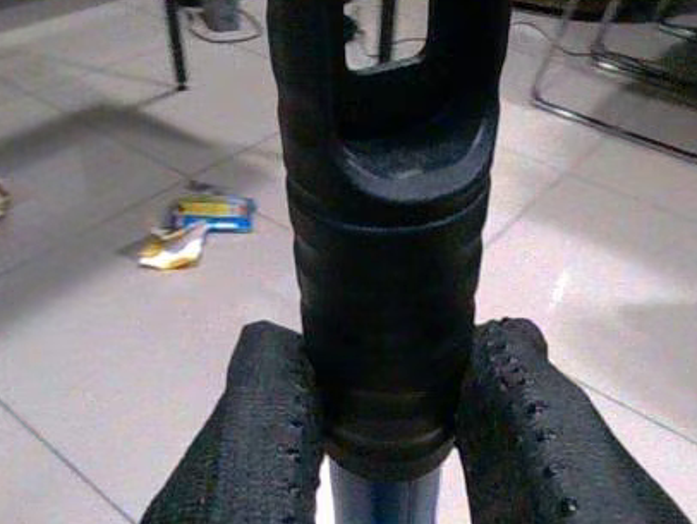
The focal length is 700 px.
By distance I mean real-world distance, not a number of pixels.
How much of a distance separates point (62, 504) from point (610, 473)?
2.834 ft

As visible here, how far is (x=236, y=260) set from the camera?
3.780 ft

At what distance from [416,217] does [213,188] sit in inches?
50.45

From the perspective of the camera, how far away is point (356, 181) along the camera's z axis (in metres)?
0.072

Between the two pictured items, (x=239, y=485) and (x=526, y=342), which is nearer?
(x=239, y=485)

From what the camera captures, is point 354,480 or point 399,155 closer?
point 399,155

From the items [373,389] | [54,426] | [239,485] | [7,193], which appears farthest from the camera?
[7,193]

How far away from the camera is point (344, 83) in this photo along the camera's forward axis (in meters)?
0.070

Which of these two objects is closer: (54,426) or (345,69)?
(345,69)

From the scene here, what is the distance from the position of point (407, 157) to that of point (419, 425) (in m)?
0.039

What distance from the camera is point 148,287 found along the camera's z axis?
109.4 cm

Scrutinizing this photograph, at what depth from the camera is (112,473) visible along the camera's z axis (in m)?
0.835

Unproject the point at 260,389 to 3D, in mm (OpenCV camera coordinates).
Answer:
(-10, 14, 79)

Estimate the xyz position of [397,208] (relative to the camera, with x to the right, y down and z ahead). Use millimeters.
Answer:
(5, -5, 72)

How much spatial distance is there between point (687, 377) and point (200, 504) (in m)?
1.049

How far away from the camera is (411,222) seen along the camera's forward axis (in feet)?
0.240

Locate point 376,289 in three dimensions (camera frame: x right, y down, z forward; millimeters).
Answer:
(3, 3, 78)

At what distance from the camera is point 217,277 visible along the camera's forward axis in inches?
43.93

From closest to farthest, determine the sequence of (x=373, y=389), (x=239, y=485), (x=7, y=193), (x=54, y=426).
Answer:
(x=239, y=485), (x=373, y=389), (x=54, y=426), (x=7, y=193)

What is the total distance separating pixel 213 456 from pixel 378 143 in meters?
0.036

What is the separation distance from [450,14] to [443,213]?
0.065 feet

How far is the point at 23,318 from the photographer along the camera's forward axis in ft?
3.389

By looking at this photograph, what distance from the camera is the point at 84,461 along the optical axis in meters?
0.846
